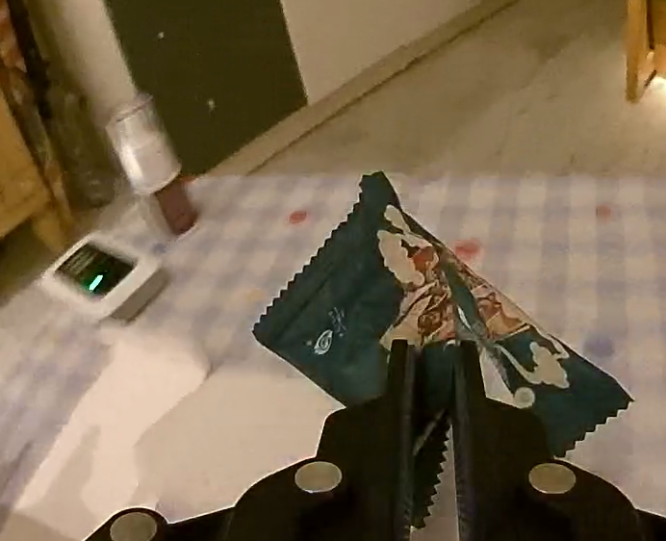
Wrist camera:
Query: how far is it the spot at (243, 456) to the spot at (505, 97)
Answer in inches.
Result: 48.4 inches
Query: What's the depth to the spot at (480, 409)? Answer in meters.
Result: 0.095 meters
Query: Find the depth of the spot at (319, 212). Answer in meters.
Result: 0.377 meters
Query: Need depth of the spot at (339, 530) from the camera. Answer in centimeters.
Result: 7.5 centimeters
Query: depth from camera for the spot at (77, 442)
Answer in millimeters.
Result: 280 millimeters
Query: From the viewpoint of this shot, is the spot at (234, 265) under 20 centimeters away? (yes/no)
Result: No
